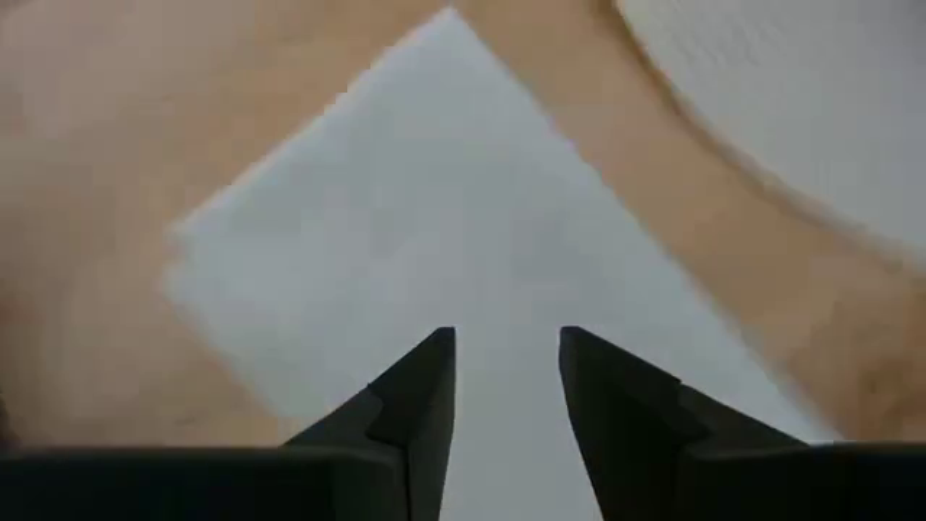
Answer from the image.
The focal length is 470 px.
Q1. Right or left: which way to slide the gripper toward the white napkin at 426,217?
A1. left

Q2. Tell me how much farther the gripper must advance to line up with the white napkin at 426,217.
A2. 0.050 metres

